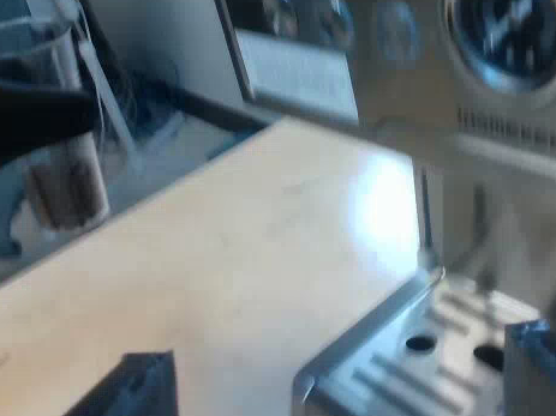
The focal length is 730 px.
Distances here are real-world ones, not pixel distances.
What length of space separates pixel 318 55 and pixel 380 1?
0.046 m

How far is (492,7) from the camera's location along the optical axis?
0.669ft

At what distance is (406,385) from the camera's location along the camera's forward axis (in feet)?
1.329

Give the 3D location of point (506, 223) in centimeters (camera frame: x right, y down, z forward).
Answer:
(12.9, 0.9, 40.6)

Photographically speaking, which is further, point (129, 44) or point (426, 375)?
point (129, 44)

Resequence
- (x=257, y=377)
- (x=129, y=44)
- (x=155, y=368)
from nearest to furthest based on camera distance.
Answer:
(x=155, y=368) < (x=257, y=377) < (x=129, y=44)

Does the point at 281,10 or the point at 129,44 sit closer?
the point at 281,10

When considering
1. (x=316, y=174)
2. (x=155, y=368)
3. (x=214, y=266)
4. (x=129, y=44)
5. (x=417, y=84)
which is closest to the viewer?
(x=155, y=368)

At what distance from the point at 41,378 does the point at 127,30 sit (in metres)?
2.240

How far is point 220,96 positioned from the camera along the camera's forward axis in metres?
2.395

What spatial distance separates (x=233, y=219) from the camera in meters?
0.689

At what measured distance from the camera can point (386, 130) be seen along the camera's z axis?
27.1 centimetres

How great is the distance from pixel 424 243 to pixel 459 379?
8.3 cm

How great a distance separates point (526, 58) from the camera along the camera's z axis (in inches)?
8.01

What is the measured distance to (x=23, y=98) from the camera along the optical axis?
0.363 meters

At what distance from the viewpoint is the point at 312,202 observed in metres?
0.683

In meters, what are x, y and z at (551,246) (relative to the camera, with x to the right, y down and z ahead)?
(0.147, 0.021, 0.387)

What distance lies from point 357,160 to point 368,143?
17.61 inches

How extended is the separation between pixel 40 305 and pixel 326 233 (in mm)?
254

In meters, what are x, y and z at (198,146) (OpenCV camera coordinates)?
(-0.259, -0.201, 2.437)

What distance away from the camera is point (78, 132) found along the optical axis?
1.293 ft

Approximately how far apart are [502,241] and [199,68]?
81.44 inches

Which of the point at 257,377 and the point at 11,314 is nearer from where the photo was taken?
the point at 257,377
